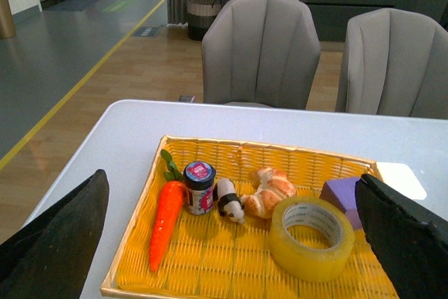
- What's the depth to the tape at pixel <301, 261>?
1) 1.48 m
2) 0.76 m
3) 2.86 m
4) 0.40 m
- 4
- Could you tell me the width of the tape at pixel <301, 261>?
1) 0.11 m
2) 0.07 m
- 1
